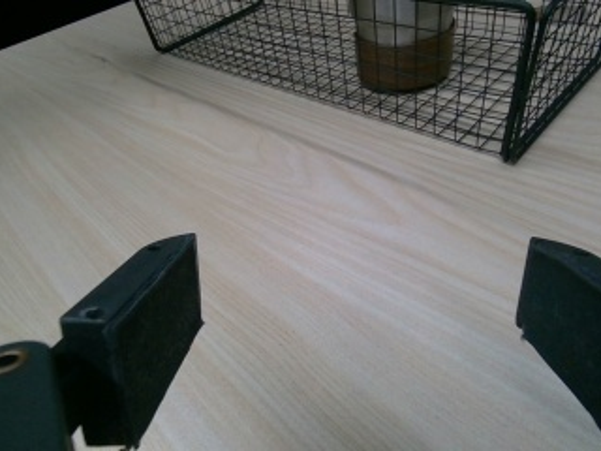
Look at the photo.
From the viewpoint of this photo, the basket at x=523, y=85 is 17.9cm away.
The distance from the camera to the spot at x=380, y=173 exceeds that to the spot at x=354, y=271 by 4.5cm.
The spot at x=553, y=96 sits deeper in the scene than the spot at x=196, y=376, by 8.2cm.
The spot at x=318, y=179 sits 23.1cm from the camera.
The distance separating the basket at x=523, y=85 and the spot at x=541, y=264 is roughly 12.6cm.
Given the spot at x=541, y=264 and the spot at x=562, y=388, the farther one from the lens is the spot at x=562, y=388.
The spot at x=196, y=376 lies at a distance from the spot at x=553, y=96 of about 25.1cm.
